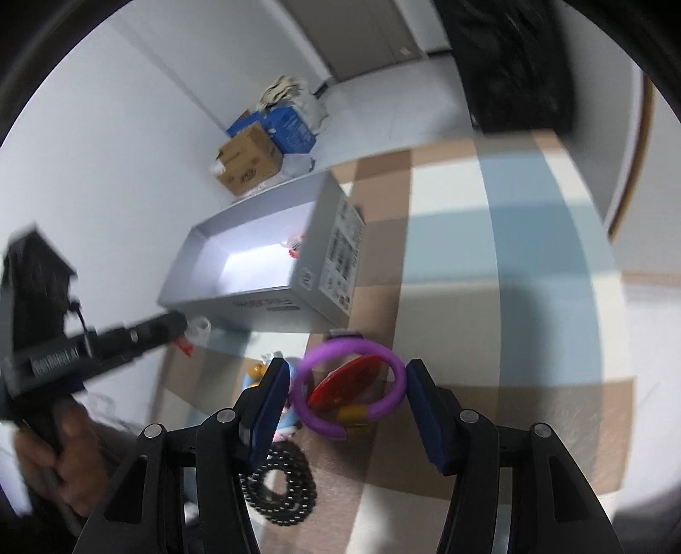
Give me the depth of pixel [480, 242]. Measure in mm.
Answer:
about 153 mm
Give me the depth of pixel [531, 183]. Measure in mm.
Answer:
about 150 mm
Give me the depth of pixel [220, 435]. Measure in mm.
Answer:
about 64 mm
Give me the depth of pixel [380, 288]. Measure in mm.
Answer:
about 175 mm
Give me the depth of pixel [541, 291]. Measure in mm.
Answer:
about 120 mm
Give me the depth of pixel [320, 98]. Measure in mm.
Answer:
about 1773 mm
